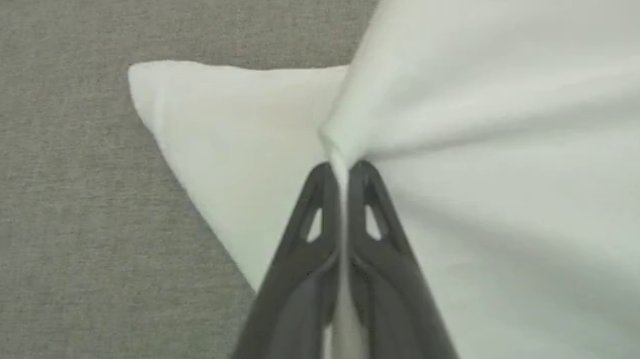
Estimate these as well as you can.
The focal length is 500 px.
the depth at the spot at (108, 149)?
~0.212 meters
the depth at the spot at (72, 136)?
~0.220 meters
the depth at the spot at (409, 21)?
~0.138 meters
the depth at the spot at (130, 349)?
~0.179 meters
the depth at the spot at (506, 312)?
~0.151 meters
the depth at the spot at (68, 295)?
~0.192 meters
